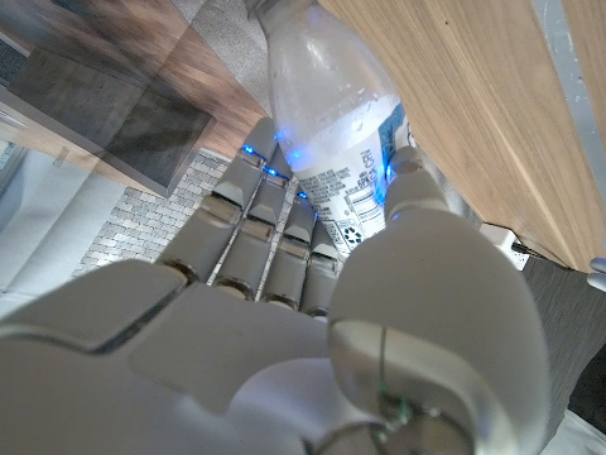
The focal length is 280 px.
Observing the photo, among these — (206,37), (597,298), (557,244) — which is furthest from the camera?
(597,298)

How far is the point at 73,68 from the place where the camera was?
342 mm

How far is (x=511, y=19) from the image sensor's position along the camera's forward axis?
0.246 m

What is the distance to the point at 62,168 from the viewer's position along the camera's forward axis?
0.359m

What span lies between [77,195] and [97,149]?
56 mm

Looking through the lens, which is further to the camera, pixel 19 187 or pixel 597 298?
pixel 597 298

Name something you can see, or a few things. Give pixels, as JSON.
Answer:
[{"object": "white label", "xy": [337, 185]}]

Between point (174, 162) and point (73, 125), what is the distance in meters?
0.106

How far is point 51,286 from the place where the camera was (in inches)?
14.78

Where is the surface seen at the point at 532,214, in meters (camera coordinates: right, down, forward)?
(0.453, -0.024, 0.511)

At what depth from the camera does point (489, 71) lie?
30.5 centimetres

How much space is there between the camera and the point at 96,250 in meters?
0.384

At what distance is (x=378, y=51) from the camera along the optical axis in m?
0.385

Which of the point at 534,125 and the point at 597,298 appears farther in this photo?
the point at 597,298

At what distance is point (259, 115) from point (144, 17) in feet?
0.531

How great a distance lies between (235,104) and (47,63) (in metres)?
0.196

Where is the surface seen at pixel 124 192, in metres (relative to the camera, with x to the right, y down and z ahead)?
(-0.224, -0.040, 0.380)

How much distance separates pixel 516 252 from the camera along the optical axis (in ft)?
2.145
